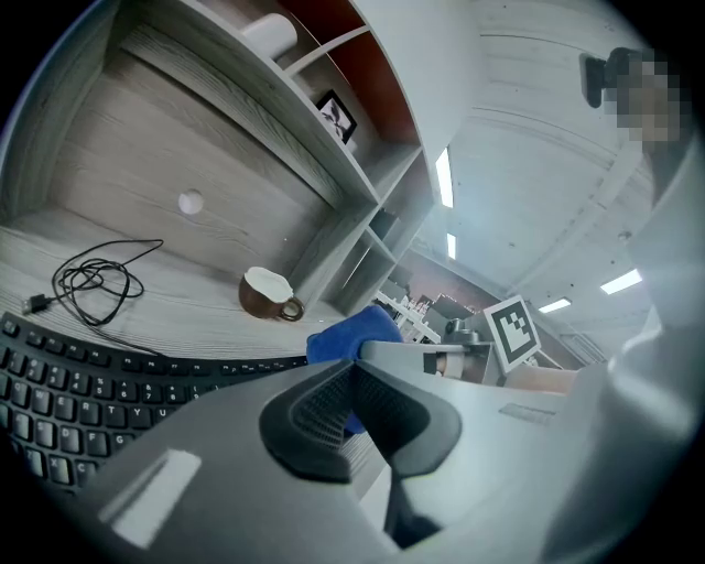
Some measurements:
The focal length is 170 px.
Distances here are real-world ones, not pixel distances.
The vector from point [386, 293] to point [481, 334] has a length of 2741 mm.
The vector from point [420, 225] to point [333, 258] has a length of 383 mm.
The vector from point [408, 351] to point [366, 340] has a length of 48 mm.
The range from the camera to point [444, 234] is 3853 mm.
Depth-wise, point [420, 225] exceeds point [333, 258] by 178 mm.
